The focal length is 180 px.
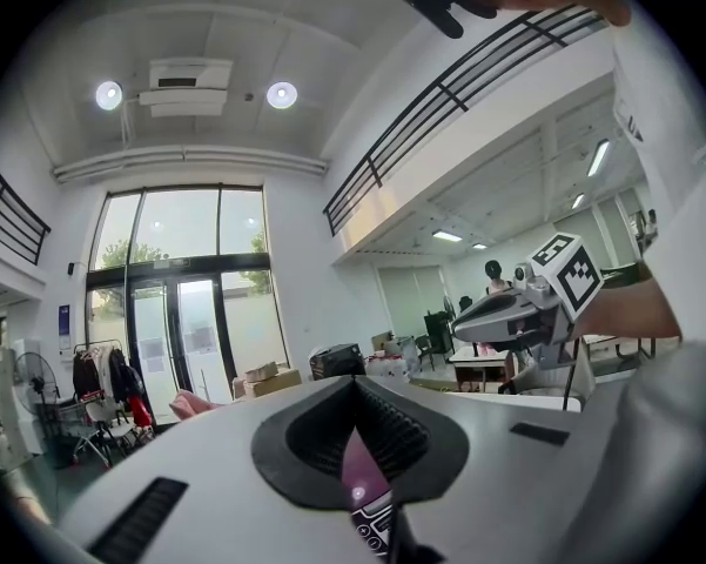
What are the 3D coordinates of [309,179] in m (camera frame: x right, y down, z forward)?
(-1.058, -2.536, 3.974)

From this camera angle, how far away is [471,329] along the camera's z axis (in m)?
0.179

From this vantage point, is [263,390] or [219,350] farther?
[219,350]

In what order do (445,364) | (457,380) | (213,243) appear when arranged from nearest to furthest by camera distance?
1. (457,380)
2. (213,243)
3. (445,364)

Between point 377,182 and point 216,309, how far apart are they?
3261 mm

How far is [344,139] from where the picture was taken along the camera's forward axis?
3.231m

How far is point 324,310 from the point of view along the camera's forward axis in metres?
3.230

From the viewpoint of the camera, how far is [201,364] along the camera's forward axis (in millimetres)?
2082

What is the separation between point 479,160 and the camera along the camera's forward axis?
142.8cm

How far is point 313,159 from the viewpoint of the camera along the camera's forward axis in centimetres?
360.6

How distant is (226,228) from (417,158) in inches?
133.73

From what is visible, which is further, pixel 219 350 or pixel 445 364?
pixel 445 364

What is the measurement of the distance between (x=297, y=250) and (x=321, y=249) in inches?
19.75

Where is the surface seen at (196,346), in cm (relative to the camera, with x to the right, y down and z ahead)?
(-244.2, 97.8, 212.9)

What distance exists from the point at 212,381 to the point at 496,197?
227.03 inches

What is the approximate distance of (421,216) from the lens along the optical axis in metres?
2.958

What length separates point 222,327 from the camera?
242.8 centimetres

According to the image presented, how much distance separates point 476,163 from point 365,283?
9.825 feet

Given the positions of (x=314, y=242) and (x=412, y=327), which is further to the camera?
(x=412, y=327)

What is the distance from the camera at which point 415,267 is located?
5345 millimetres

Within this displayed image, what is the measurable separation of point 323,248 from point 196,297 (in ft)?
8.217

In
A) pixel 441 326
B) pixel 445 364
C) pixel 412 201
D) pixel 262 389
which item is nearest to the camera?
pixel 262 389

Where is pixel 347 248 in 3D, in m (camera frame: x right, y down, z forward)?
(-0.105, -0.594, 3.103)
